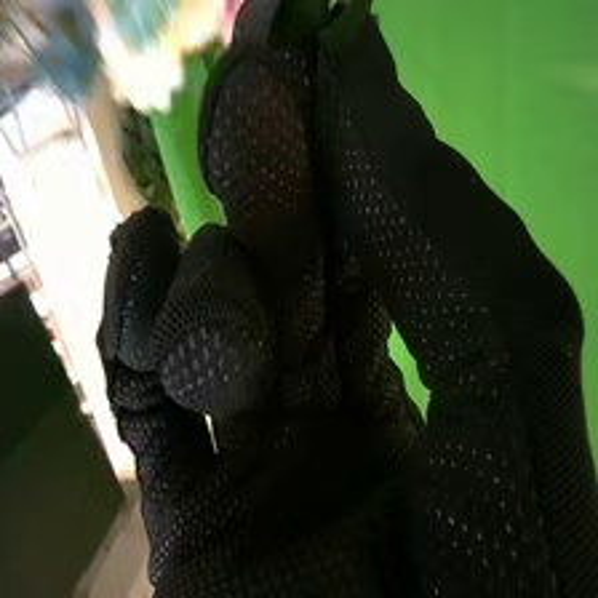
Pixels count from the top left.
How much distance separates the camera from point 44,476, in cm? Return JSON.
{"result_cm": 58.1}
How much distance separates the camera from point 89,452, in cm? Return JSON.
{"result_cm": 66.6}
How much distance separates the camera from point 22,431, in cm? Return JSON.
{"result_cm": 55.9}
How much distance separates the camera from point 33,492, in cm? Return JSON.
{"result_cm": 56.3}
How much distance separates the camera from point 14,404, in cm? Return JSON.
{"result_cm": 55.5}
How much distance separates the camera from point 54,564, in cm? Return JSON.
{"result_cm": 58.3}
